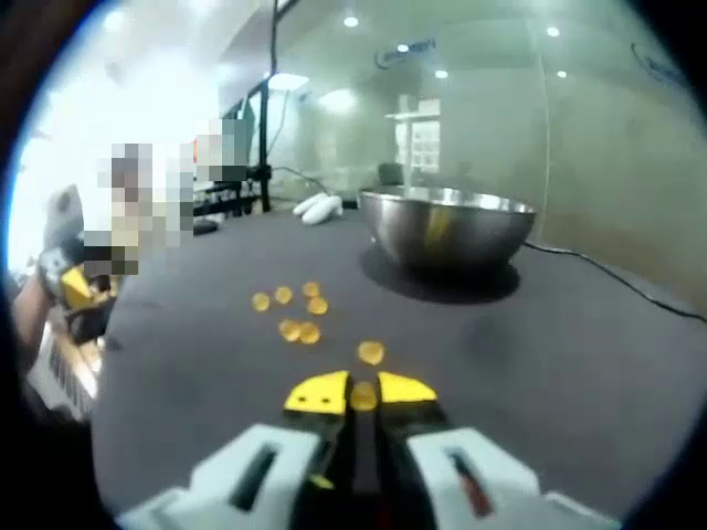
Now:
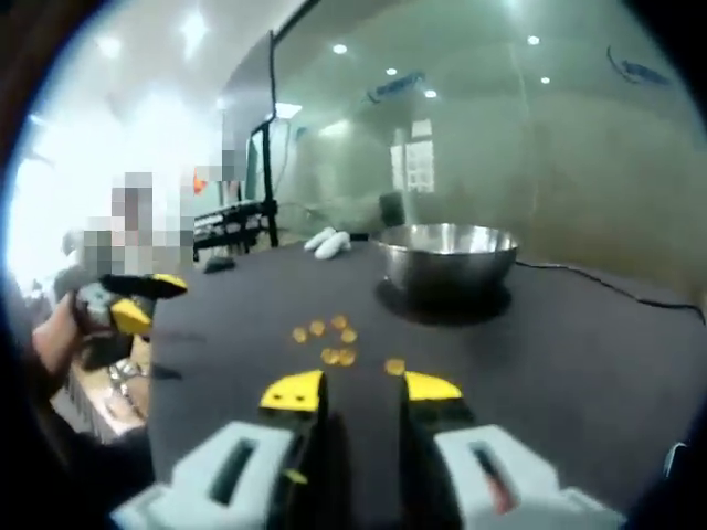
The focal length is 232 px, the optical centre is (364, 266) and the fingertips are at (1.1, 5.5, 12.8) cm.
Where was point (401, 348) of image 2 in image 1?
[381, 326]
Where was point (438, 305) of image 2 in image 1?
[432, 278]
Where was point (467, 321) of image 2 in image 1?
[465, 301]
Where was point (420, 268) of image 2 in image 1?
[415, 226]
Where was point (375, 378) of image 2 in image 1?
[344, 362]
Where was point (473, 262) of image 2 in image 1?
[480, 222]
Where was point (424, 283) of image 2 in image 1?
[419, 246]
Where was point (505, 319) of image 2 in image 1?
[508, 303]
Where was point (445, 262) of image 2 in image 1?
[446, 218]
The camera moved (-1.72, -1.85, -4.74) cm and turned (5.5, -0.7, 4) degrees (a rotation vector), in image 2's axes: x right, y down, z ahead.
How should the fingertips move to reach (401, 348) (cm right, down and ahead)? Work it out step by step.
Same point in image 1: (381, 326)
Lens distortion: too large to triangulate
Depth ≈ 22.1 cm
Right of the camera ≈ 3.7 cm
Down from the camera ≈ 8.3 cm
Offset = (right, down, depth) - fingertips = (3.7, 8.3, 22.1) - (1.1, 5.5, 12.8) = (2.6, 2.8, 9.3) cm
Between the fingers? no
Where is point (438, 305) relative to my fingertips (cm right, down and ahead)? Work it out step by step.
Same point in image 1: (432, 278)
Lens distortion: small
Without the rotation = (432, 278) rotated by (-5.5, 0.7, -4) degrees = (437, 296)
Shift in y = 296 - 305 = -9 px, too small to triangulate
Depth ≈ 30.1 cm
Right of the camera ≈ 10.0 cm
Down from the camera ≈ 5.2 cm
Offset = (right, down, depth) - fingertips = (10.0, 5.2, 30.1) - (1.1, 5.5, 12.8) = (8.9, -0.3, 17.3) cm
Between the fingers? no
